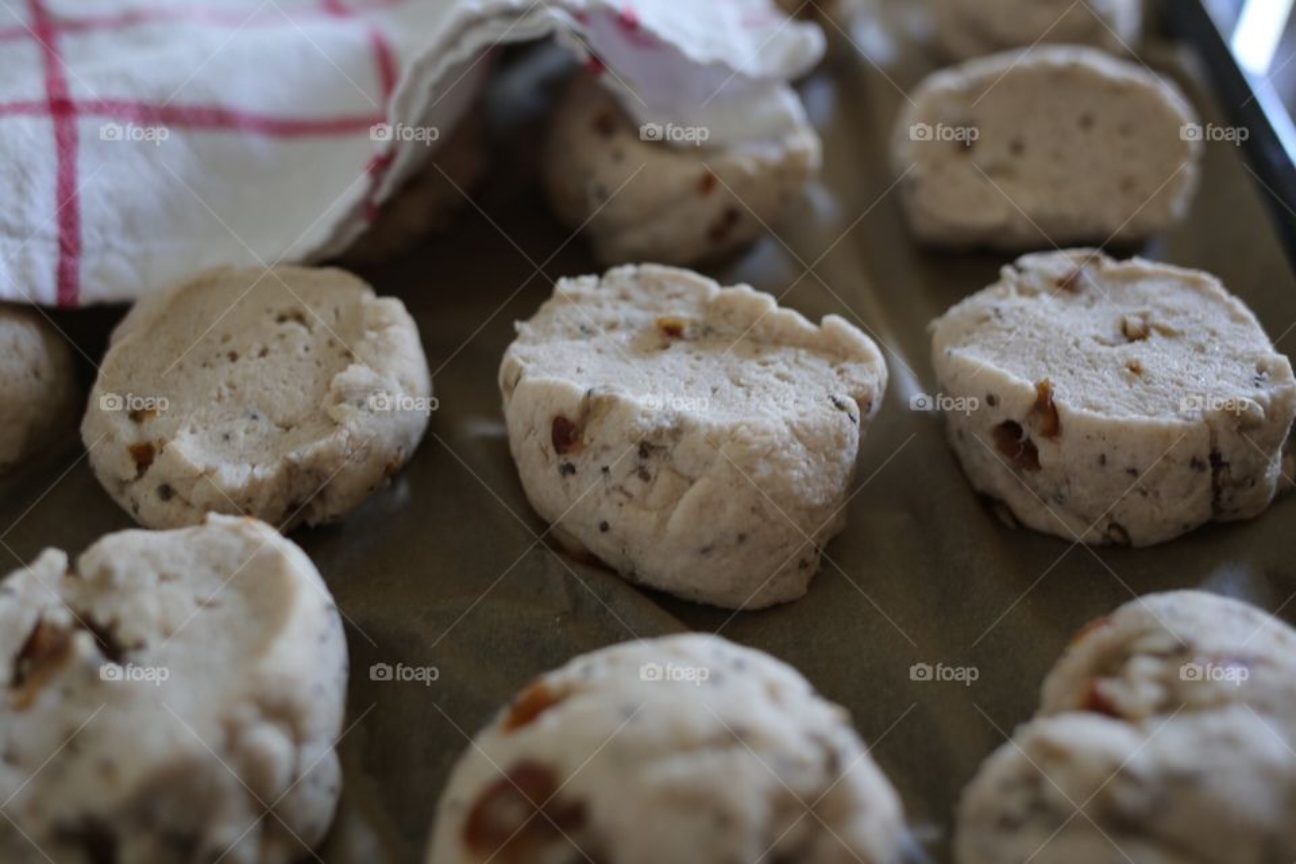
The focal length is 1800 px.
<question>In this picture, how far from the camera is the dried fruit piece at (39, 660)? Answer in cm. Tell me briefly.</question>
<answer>Somewhere near 23.6 cm.</answer>
